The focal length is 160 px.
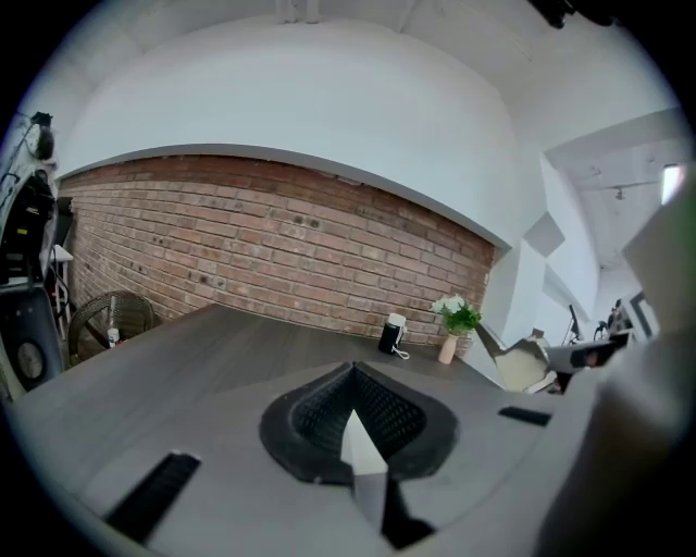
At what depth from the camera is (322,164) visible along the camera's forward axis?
559 millimetres

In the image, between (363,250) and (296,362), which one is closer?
(296,362)

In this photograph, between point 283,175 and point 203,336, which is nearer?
point 203,336

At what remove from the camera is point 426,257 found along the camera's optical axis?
2.498 feet

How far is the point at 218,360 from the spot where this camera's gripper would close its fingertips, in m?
0.41

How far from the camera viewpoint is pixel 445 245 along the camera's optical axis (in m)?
0.77

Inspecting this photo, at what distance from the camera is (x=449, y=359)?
0.61 metres

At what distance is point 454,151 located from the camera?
1.936 feet

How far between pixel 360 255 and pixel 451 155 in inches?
25.94

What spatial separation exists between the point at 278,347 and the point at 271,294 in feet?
0.89

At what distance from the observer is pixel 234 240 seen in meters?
0.62

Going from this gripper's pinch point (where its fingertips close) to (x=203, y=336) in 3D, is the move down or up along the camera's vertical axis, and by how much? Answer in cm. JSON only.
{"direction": "down", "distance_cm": 11.4}

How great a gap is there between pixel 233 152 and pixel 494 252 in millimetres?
1497

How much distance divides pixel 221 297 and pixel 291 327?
1.188 feet

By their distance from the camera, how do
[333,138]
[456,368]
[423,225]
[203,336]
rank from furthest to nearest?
[423,225] > [456,368] > [333,138] > [203,336]

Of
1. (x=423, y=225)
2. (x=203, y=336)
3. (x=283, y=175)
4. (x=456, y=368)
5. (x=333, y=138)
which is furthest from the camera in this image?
(x=423, y=225)

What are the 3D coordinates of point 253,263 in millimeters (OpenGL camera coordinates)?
(-411, 66, -640)

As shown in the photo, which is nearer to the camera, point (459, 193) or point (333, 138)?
point (333, 138)

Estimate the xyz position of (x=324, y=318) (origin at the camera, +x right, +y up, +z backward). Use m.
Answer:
(-0.113, -0.173, -0.709)

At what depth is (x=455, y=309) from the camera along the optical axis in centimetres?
56.6

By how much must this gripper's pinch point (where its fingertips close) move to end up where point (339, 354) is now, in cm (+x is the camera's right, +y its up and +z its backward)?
(-4.4, -20.3, -42.2)

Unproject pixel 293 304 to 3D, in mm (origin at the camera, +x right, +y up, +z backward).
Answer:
(-247, -107, -682)

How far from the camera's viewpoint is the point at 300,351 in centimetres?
48.0

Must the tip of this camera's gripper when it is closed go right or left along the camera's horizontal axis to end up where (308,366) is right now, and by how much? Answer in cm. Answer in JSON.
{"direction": "left", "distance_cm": 12.5}

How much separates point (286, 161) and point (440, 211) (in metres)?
0.71

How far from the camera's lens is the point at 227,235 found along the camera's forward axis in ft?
2.00

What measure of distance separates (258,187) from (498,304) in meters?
1.38
